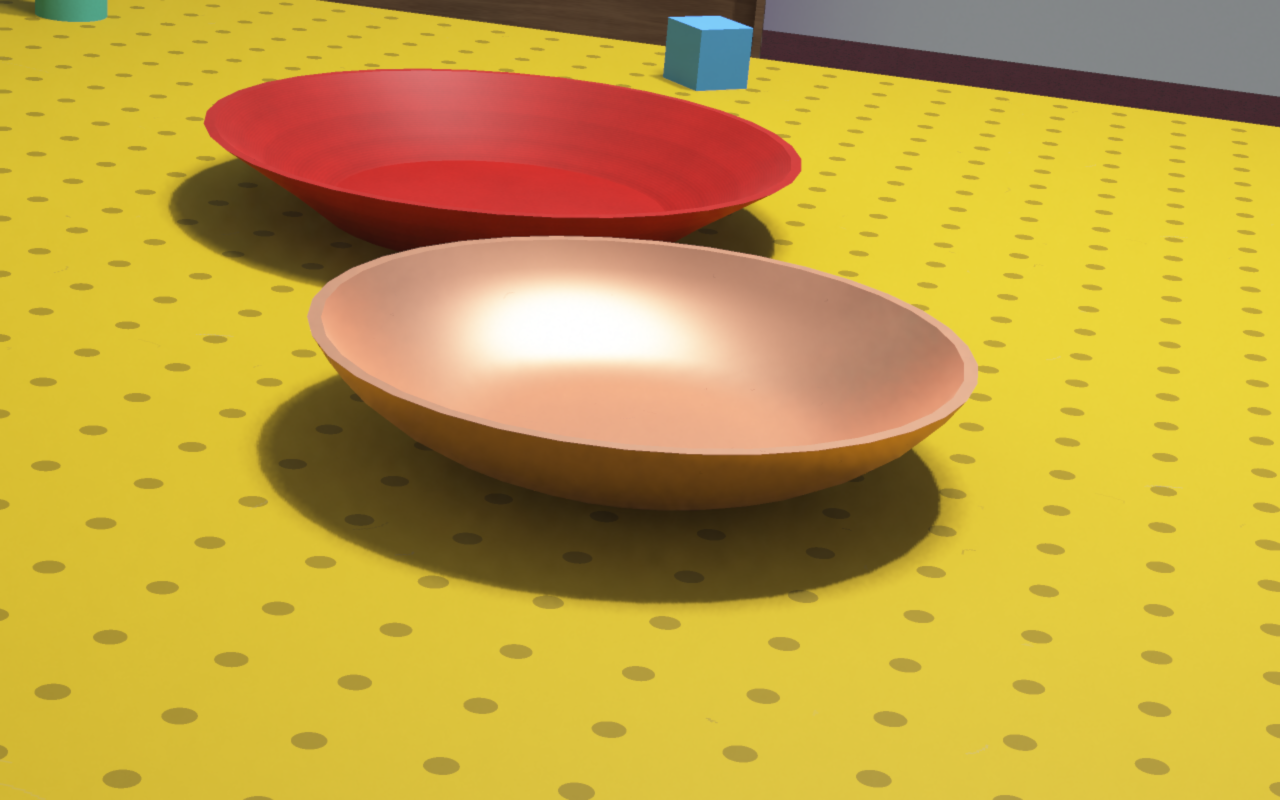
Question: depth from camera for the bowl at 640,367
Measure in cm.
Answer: The bowl at 640,367 sits about 56.8 centimetres away.

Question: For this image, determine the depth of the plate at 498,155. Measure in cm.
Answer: It's roughly 74.9 centimetres from the lens.

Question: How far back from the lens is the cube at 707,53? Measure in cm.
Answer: It's 88.7 centimetres away.

